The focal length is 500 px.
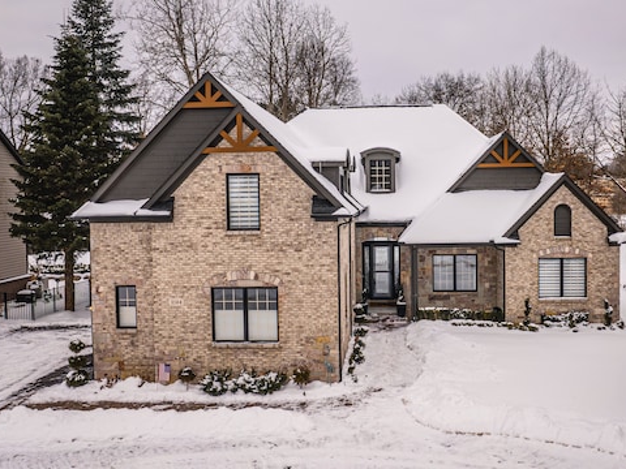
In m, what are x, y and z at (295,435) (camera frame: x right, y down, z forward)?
(-0.38, 4.47, 11.19)

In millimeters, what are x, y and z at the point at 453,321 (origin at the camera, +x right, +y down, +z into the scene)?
(5662, 3500, 20015)

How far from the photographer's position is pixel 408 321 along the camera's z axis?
2089 cm

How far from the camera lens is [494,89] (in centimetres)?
4218

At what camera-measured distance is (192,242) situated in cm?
1438

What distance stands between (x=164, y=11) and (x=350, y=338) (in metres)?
22.0

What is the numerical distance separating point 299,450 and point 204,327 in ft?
16.9

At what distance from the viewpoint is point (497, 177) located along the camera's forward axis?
21.5m

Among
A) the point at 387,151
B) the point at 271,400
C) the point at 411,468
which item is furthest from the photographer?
the point at 387,151

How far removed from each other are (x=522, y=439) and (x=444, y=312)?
1023cm

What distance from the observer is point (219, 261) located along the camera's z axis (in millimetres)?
14306

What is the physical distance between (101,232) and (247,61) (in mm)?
22373

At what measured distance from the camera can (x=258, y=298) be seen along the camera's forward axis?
47.0 feet

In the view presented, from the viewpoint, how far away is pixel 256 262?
14.2 m

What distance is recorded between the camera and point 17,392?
1447 centimetres

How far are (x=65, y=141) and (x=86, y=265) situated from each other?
53.9ft

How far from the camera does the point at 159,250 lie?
14542 millimetres

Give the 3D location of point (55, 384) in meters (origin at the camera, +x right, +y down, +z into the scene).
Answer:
(-7.38, 4.33, 14.89)

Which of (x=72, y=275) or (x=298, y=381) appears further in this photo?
(x=72, y=275)

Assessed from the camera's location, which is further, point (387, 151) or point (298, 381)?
point (387, 151)

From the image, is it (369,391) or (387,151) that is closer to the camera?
(369,391)

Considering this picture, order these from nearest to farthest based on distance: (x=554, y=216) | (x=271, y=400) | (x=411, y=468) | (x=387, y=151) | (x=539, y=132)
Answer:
1. (x=411, y=468)
2. (x=271, y=400)
3. (x=554, y=216)
4. (x=387, y=151)
5. (x=539, y=132)

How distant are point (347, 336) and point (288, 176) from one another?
6.15 m
